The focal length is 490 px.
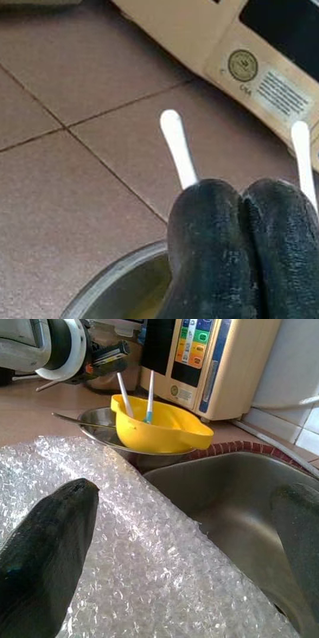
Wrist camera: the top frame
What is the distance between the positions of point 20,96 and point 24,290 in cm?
11.1

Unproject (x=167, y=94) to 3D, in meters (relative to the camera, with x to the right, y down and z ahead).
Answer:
(0.006, -0.041, 0.310)

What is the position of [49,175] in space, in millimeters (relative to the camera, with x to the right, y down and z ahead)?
(-49, 8, 221)

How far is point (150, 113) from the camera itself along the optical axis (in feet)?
0.944

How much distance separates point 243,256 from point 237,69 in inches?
8.91

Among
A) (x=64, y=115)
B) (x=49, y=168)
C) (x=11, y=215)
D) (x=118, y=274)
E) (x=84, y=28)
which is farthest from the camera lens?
(x=84, y=28)

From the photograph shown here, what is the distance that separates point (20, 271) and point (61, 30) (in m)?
0.174

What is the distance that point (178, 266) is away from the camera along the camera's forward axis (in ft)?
0.248

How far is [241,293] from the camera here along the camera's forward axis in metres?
0.063

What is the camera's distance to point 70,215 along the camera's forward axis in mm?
209

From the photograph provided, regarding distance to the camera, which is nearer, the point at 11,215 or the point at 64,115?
the point at 11,215

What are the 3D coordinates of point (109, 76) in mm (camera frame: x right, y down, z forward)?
(-29, -49, 295)

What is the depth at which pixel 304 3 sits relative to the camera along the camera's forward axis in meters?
0.252

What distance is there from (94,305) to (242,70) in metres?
0.180

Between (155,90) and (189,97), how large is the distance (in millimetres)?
24

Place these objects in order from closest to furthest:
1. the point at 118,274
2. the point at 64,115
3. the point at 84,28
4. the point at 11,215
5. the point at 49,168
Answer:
the point at 118,274
the point at 11,215
the point at 49,168
the point at 64,115
the point at 84,28

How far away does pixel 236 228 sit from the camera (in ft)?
0.267

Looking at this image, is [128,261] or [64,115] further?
[64,115]

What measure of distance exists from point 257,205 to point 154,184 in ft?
0.527

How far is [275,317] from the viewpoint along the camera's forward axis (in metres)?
0.061

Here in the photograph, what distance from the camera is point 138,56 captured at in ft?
1.062

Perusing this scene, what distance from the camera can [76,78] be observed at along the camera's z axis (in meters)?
0.281
